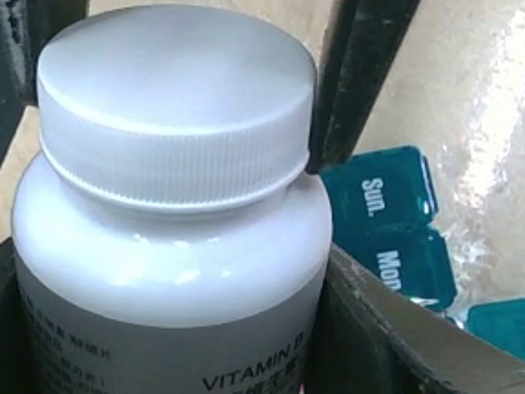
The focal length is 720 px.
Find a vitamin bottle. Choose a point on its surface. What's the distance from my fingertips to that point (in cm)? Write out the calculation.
Where the fingertips would meet: at (169, 247), depth ~ 14.9 cm
Vitamin bottle: at (172, 314), depth ~ 9.7 cm
Forward = object depth - fingertip depth = 9.7 - 14.9 = -5.2 cm
Right of the fingertips ~ 0.1 cm
Down from the fingertips ~ 0.3 cm
Total distance = sqrt(forward**2 + right**2 + down**2) = sqrt((-5.2)**2 + 0.1**2 + 0.3**2) = 5.2 cm
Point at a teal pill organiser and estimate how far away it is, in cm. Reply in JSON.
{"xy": [391, 241], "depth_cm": 24.6}
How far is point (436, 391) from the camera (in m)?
0.072
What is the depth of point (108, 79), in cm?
9.4
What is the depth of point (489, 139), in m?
0.270
